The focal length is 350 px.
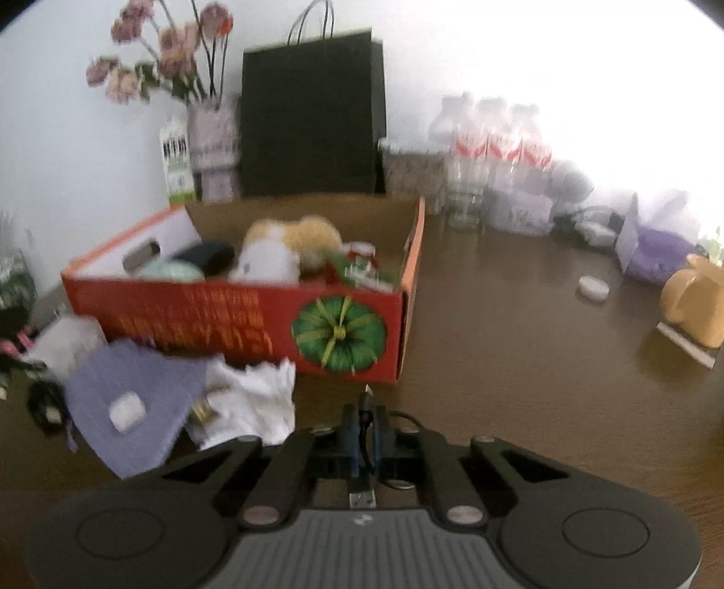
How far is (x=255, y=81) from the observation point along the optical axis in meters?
0.526

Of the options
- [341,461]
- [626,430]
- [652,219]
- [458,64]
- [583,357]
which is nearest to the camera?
[341,461]

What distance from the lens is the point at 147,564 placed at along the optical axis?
0.033 meters

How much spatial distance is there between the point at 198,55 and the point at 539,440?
0.792 m

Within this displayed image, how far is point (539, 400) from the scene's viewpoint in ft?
0.685

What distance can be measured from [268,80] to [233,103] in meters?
0.093

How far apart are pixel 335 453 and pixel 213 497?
1.55 inches

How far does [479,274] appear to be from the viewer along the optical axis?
0.377 meters

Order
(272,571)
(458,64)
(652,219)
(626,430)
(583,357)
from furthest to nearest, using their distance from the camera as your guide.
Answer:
(458,64), (652,219), (583,357), (626,430), (272,571)

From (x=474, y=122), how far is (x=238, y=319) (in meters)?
0.545

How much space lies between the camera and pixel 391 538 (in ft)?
0.152

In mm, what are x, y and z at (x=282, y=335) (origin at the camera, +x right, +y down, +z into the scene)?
(-51, 26, 218)

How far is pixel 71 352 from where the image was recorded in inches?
8.22

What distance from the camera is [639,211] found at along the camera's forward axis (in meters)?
0.379

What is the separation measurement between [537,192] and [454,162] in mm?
166

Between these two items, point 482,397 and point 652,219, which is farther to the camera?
point 652,219

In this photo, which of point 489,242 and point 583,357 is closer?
point 583,357

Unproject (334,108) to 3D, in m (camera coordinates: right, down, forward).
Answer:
(-0.045, -0.311, 0.519)

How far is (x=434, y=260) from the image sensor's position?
409mm

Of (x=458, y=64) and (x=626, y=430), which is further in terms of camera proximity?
(x=458, y=64)

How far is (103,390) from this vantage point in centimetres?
20.3

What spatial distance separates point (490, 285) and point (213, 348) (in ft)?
0.912

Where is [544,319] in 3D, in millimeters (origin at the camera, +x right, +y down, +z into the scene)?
(173, 21, 296)
